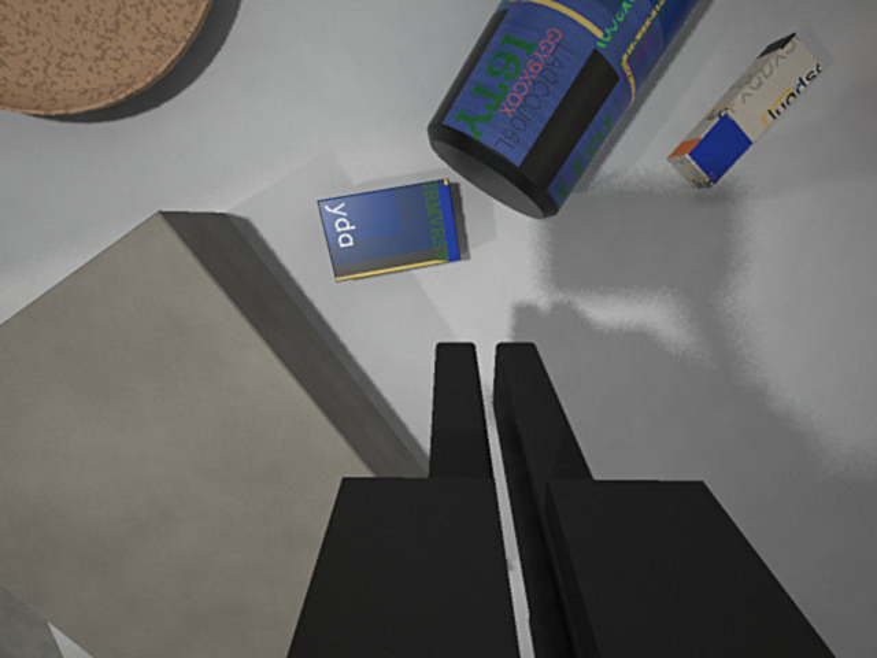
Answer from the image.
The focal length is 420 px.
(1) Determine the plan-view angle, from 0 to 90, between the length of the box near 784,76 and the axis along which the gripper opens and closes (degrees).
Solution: 50°
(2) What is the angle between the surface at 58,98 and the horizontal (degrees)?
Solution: 35°
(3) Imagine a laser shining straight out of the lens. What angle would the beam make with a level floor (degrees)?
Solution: 74°
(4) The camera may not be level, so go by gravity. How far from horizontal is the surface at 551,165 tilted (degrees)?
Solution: 24°
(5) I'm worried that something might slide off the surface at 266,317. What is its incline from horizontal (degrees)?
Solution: 90°
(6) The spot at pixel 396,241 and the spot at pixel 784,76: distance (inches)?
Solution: 7.7 in
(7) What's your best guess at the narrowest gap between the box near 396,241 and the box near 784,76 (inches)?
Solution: 4.5 in
